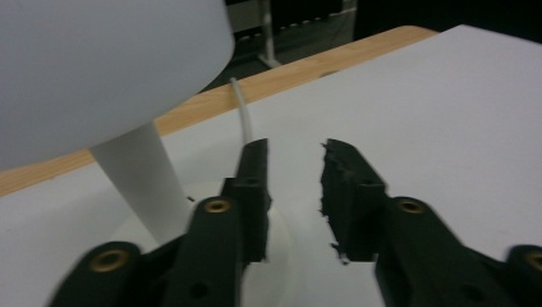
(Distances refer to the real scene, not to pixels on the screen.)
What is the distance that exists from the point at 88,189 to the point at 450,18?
0.913 metres

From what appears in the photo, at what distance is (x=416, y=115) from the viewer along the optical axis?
28.5 cm

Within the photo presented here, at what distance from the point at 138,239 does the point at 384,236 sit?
5.97 inches

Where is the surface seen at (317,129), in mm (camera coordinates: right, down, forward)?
(47, -24, 281)

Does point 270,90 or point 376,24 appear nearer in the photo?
point 270,90

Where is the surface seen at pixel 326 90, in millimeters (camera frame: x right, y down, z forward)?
(67, -77, 336)

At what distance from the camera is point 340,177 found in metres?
0.086

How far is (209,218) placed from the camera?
67 millimetres

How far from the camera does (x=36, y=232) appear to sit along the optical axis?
0.710 ft

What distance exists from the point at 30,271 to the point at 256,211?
0.212 m

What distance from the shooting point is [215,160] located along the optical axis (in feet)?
0.853

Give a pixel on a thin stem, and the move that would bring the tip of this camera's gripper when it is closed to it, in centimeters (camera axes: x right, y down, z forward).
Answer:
(137, 186), offset (-6.0, 0.5, -1.0)

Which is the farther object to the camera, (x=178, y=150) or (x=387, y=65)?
(x=387, y=65)

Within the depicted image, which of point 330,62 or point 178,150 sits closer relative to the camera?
point 178,150

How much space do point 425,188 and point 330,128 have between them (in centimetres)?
10.3

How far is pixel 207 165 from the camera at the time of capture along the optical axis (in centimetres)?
25.5

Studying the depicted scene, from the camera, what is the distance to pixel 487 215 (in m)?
0.195

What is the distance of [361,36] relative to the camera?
117.3 cm
